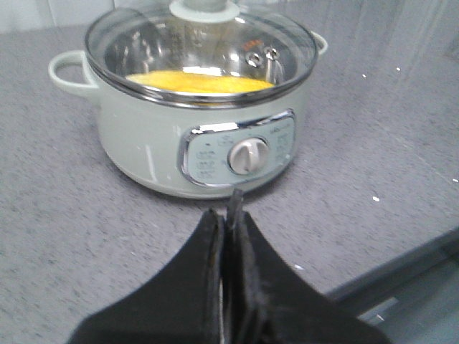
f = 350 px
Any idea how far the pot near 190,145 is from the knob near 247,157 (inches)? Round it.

From the pot near 190,145 to the knob near 247,157 it is 2 inches.

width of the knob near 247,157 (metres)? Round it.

The span of the knob near 247,157 from edge to edge is 0.04 metres.

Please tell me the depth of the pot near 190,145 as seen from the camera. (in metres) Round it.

The estimated depth of the pot near 190,145 from the camera is 0.31 metres.

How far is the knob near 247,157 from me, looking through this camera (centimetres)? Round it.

The knob near 247,157 appears at a camera distance of 31 centimetres.

